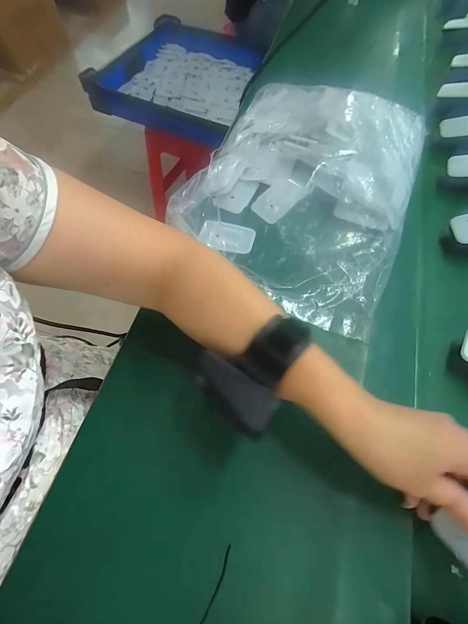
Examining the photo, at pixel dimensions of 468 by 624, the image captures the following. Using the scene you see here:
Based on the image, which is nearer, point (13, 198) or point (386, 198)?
point (13, 198)

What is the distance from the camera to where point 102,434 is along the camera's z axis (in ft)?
0.953

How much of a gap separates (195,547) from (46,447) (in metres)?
0.159

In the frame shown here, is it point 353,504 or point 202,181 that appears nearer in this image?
point 353,504

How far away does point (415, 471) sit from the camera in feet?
0.627

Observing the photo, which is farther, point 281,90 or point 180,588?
point 281,90

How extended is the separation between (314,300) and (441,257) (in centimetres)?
18.5

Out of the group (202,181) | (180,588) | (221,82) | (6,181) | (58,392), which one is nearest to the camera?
(6,181)

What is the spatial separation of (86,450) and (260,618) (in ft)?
0.652

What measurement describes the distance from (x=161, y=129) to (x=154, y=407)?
81.5 cm

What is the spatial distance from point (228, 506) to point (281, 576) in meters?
0.067

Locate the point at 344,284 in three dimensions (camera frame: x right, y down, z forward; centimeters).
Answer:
(12.4, -3.1, 34.0)

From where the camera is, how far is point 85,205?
0.210 metres

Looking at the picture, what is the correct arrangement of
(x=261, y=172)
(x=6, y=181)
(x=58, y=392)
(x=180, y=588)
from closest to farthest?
1. (x=6, y=181)
2. (x=180, y=588)
3. (x=58, y=392)
4. (x=261, y=172)

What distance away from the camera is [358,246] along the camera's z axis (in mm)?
367

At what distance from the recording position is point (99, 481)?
276 mm

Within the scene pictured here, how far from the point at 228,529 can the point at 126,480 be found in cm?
10.4

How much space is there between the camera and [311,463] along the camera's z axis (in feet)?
0.934

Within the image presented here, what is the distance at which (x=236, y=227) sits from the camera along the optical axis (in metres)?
0.386

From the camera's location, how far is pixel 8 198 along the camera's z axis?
0.537ft

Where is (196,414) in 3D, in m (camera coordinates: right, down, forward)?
(-0.038, 0.104, 0.307)

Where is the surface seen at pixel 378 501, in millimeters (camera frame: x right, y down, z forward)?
(125, 163, 261)

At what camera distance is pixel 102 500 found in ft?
0.888
